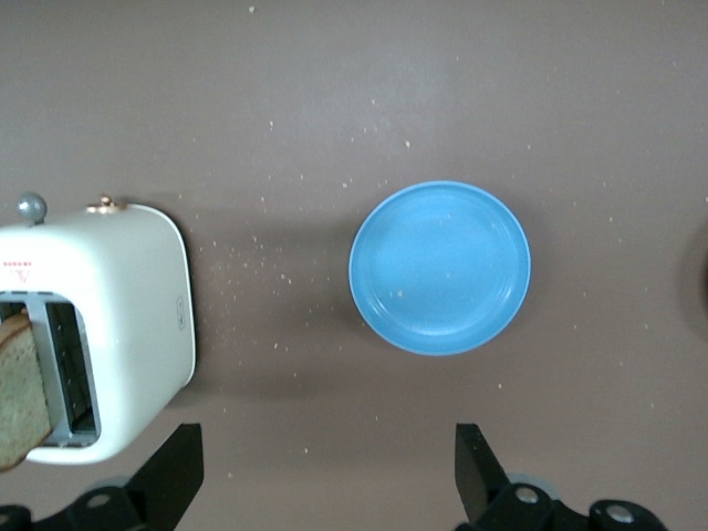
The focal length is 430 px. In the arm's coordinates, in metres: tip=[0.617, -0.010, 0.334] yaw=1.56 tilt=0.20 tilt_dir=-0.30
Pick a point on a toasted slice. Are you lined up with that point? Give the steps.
Toasted slice: pixel (25, 426)
Spot straight below the gripper: (365, 243)
Error right in the image ≈ -0.279 m
Error up in the image ≈ -0.115 m
Image right, in the arm's axes = (cos(yaw), sin(yaw)) = (cos(1.56), sin(1.56)) = (0.011, 1.000)
Image up, in the arm's axes = (-sin(yaw), cos(yaw)) = (-1.000, 0.011)
Move = error right × image right + error up × image up = -0.279 × (0.011, 1.000) + (-0.115) × (-1.000, 0.011) = (0.112, -0.280) m
New position = tip + move = (0.617, -0.010) + (0.112, -0.280) = (0.729, -0.290) m
Length of the move = √(0.112² + (-0.280)²) = 0.302 m
Lined up (within 0.02 m)? 0.302 ≥ 0.02, so no
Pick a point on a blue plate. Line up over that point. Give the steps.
Blue plate: pixel (440, 257)
Spot straight below the gripper: (365, 243)
Error right in the image ≈ 0.085 m
Error up in the image ≈ -0.018 m
Image right, in the arm's axes = (cos(yaw), sin(yaw)) = (cos(1.56), sin(1.56)) = (0.011, 1.000)
Image up, in the arm's axes = (-sin(yaw), cos(yaw)) = (-1.000, 0.011)
Move = error right × image right + error up × image up = 0.085 × (0.011, 1.000) + (-0.018) × (-1.000, 0.011) = (0.019, 0.085) m
New position = tip + move = (0.617, -0.010) + (0.019, 0.085) = (0.636, 0.075) m
Length of the move = √(0.019² + 0.085²) = 0.087 m
Lined up before moving (within 0.02 m)? 0.087 ≥ 0.02, so no
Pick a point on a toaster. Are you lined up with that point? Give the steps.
Toaster: pixel (96, 276)
Spot straight below the gripper: (365, 243)
Error right in the image ≈ -0.215 m
Error up in the image ≈ 0.007 m (as if seen from straight overhead; perspective puts the point's pixel below the landing spot)
Image right, in the arm's axes = (cos(yaw), sin(yaw)) = (cos(1.56), sin(1.56)) = (0.011, 1.000)
Image up, in the arm's axes = (-sin(yaw), cos(yaw)) = (-1.000, 0.011)
Move = error right × image right + error up × image up = -0.215 × (0.011, 1.000) + 0.007 × (-1.000, 0.011) = (-0.009, -0.215) m
New position = tip + move = (0.617, -0.010) + (-0.009, -0.215) = (0.608, -0.225) m
Length of the move = √((-0.009)² + (-0.215)²) = 0.215 m
Lined up (within 0.02 m)? 0.215 ≥ 0.02, so no
